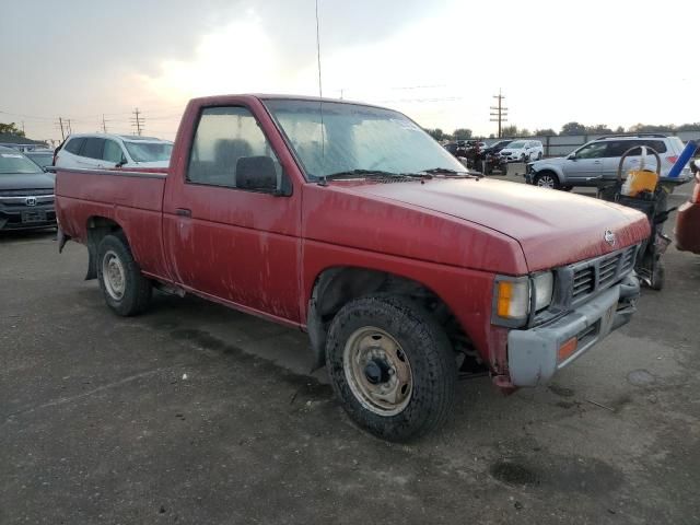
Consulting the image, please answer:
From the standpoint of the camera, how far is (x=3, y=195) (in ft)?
31.7

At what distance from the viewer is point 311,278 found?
3.26 meters

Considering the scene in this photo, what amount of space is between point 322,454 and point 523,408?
4.39 ft

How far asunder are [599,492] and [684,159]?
4.81 meters

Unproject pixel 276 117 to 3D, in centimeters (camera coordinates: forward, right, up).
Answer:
(356, -48, 93)

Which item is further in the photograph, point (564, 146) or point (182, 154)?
point (564, 146)

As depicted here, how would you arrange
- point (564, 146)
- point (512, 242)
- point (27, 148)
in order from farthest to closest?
1. point (564, 146)
2. point (27, 148)
3. point (512, 242)

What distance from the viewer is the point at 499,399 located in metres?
3.59

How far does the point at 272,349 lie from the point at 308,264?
1458mm

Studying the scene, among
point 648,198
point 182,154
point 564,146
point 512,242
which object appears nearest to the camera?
point 512,242

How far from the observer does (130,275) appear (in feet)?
16.3

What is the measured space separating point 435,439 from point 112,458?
5.73 ft

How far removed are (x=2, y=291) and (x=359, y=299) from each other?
520 cm

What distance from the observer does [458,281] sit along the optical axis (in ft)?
8.59

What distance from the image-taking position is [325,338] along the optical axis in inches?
132

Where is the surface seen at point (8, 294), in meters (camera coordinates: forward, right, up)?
(6.19, -3.83, -0.36)

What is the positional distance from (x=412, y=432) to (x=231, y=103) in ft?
8.15

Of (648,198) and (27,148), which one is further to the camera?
(27,148)

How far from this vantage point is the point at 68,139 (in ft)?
44.5

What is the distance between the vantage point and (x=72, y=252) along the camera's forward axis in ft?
29.0

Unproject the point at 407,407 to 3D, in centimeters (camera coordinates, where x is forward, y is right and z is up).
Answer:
(292, 30, -77)

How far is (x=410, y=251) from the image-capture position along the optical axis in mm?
2762

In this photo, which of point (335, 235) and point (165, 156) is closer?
point (335, 235)
